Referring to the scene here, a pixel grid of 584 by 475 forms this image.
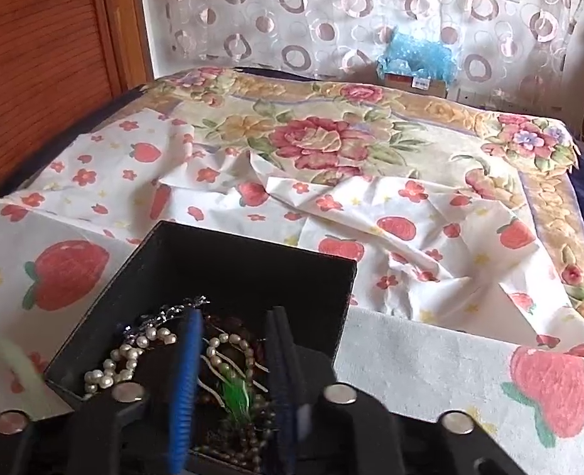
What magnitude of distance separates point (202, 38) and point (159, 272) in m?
2.079

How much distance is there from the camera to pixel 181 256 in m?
0.241

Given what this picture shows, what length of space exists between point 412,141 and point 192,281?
0.900 metres

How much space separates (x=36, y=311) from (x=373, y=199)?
0.673m

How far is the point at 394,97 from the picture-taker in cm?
117.5

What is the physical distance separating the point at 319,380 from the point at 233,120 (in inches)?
42.51

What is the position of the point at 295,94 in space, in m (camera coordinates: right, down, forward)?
(0.020, -0.467, 1.213)

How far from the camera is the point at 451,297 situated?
22.49 inches

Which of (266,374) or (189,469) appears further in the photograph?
(266,374)

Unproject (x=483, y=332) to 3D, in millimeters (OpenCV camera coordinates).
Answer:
(267, 129, 476)

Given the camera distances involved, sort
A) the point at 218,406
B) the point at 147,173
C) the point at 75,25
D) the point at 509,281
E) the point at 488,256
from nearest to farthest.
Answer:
1. the point at 218,406
2. the point at 509,281
3. the point at 488,256
4. the point at 147,173
5. the point at 75,25

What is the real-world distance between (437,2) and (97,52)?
60.14 inches

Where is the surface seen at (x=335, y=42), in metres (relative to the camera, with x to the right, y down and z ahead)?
(0.246, -0.980, 1.786)

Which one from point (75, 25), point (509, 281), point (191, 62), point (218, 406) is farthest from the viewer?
point (191, 62)

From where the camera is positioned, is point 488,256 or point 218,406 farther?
point 488,256

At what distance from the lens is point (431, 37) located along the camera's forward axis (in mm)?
1641

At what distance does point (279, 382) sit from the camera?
0.089 metres

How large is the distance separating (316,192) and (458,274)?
33.7cm

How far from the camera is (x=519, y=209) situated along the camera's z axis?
0.798 m

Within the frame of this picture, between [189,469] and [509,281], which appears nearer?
[189,469]

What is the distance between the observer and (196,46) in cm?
197.0

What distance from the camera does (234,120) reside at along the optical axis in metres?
1.094

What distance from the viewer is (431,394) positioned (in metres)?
0.212
